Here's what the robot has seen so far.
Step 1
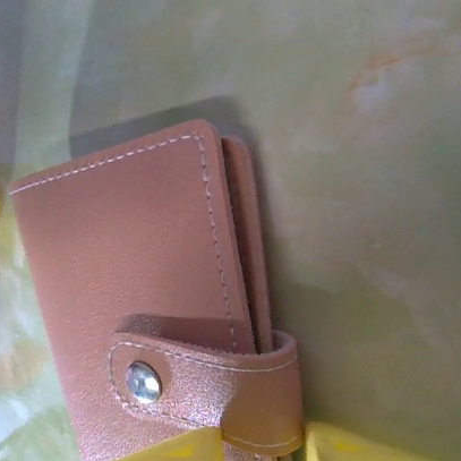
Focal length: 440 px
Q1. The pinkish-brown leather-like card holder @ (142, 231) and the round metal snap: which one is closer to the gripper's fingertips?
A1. the round metal snap

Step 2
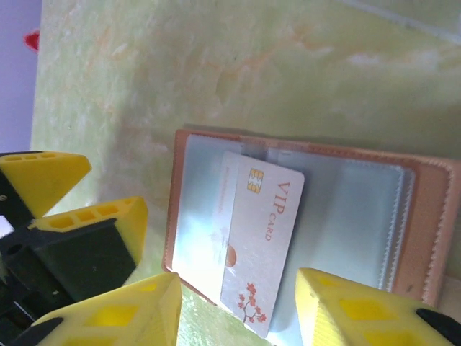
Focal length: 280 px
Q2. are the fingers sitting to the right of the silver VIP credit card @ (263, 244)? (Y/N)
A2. N

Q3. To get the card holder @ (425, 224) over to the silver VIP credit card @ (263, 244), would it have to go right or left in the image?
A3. left

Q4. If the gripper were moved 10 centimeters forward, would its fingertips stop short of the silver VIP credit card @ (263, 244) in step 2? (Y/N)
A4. N

